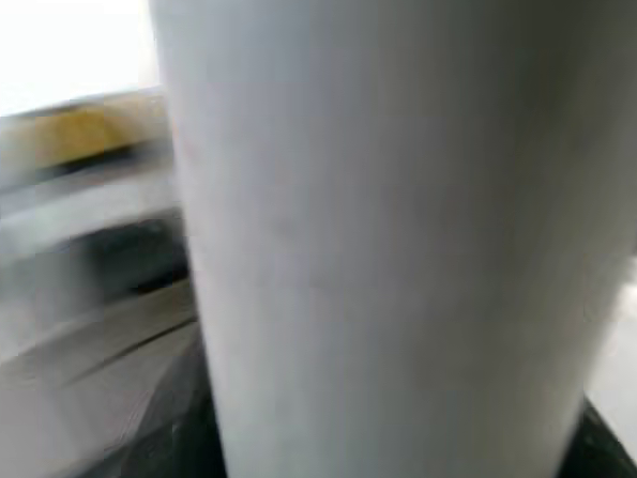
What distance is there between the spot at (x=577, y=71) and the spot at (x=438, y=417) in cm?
approx. 4.3 cm
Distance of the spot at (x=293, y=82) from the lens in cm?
approx. 4.2 cm
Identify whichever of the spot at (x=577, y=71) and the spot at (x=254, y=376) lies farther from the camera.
the spot at (x=254, y=376)
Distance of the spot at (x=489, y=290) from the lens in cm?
approx. 4.8 cm
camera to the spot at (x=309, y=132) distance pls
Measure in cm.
approx. 4.3 cm
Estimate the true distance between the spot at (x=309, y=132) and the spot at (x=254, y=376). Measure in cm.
approx. 3.5 cm
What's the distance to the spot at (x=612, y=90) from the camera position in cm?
approx. 4.1 cm
